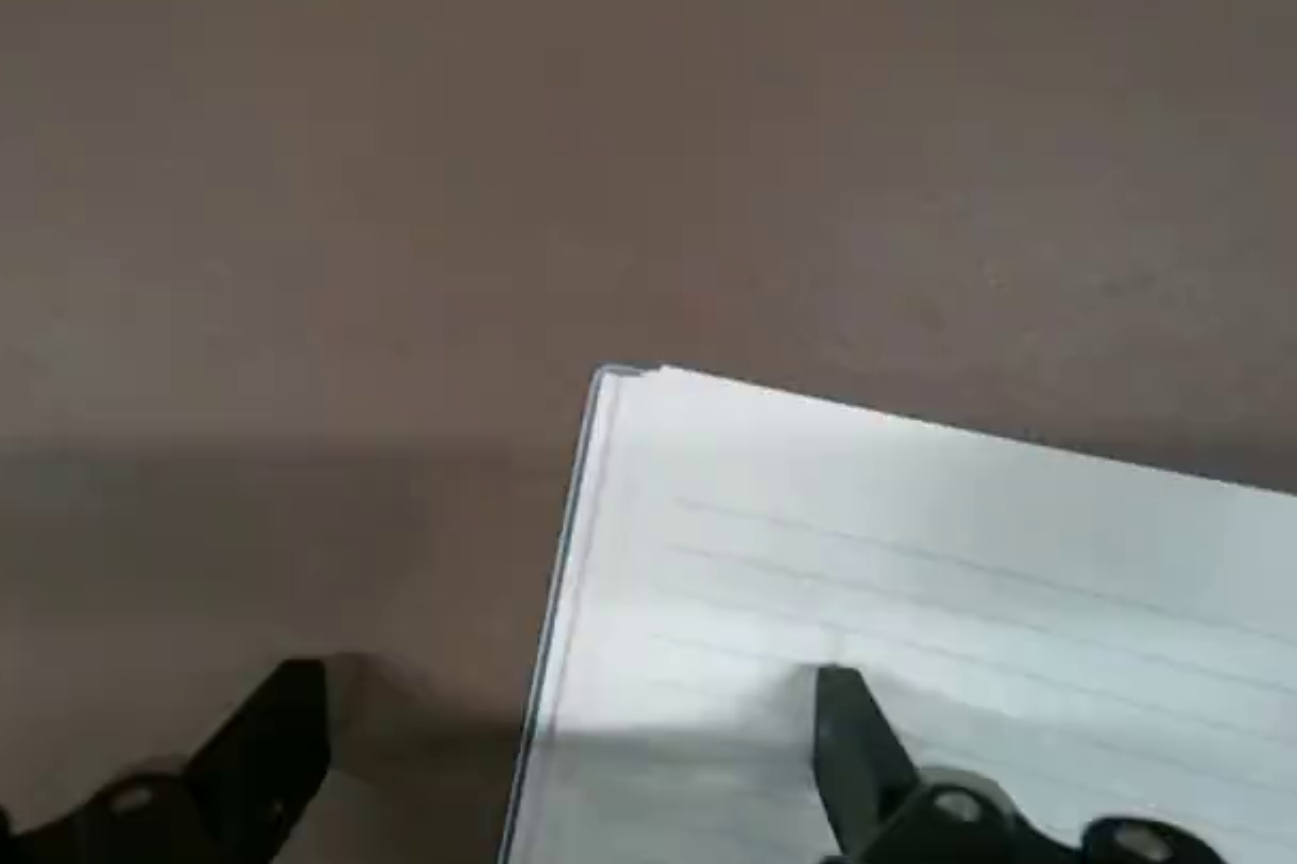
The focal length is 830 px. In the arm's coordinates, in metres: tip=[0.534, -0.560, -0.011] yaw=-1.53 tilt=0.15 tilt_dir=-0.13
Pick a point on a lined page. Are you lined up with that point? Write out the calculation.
Lined page: pixel (937, 566)
Where the gripper would land: (574, 674)
Offset right in the picture ≈ 0.063 m
Offset up in the picture ≈ 0.022 m
Picture right, in the arm's axes = (cos(yaw), sin(yaw)) = (cos(-1.53), sin(-1.53)) = (0.041, -0.999)
Picture up, in the arm's axes = (-sin(yaw), cos(yaw)) = (0.999, 0.041)
Move = offset right · picture right + offset up · picture up = 0.063 · (0.041, -0.999) + 0.022 · (0.999, 0.041) = (0.025, -0.062) m
New position = tip + move = (0.534, -0.560) + (0.025, -0.062) = (0.559, -0.622) m
Distance to move = √(0.025² + (-0.062)²) = 0.067 m
Lined up (within 0.02 m)? 0.067 ≥ 0.02, so no
